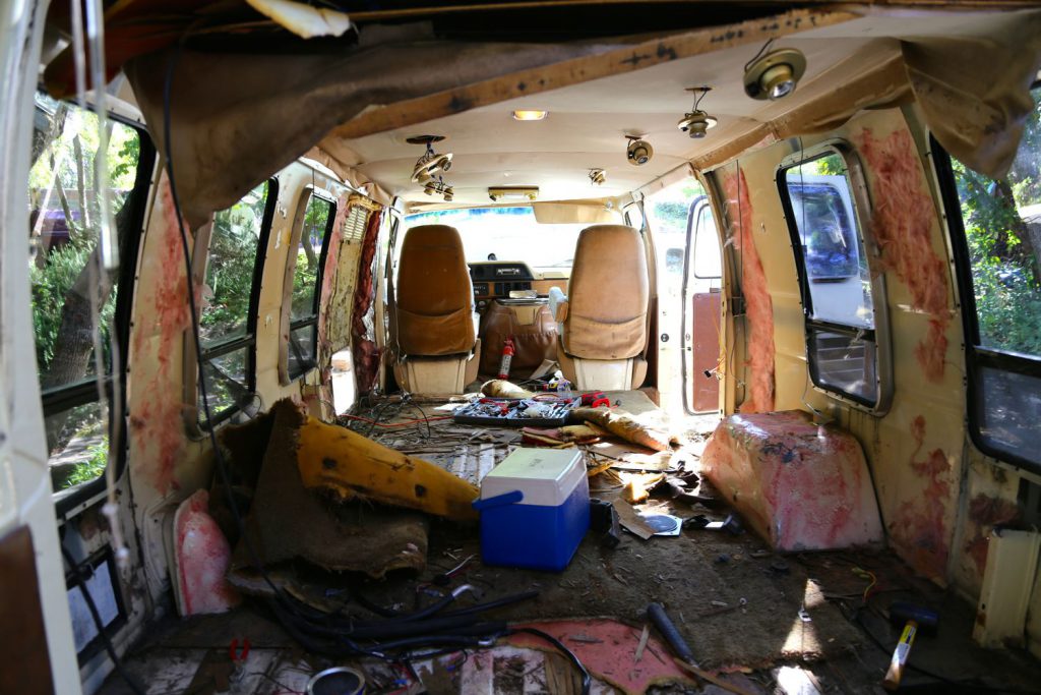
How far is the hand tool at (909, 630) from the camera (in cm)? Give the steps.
Opposite edges: (905, 603), (897, 688)
Real span parallel to the image plane ≈ 35.3 cm
Apparent span = √((905 - 897)² + (688 - 603)²) = 85 px
Focal length ≈ 640 px
Depth = focal length · real span / apparent span = 640 · 35.3 / 85 = 265.8 cm
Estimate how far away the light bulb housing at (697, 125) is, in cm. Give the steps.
Opposite edges: (684, 114), (708, 131)
Real span parallel to the image plane ≈ 16.3 cm
Apparent span = √((708 - 684)² + (131 - 114)²) = 29 px
Depth = focal length · real span / apparent span = 640 · 16.3 / 29 = 359.7 cm
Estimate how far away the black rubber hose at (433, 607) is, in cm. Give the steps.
Opposite edges: (400, 620), (473, 587)
Real span parallel to the image plane ≈ 35.6 cm
Apparent span = √((473 - 400)² + (620 - 587)²) = 80 px
Depth = focal length · real span / apparent span = 640 · 35.6 / 80 = 284.8 cm
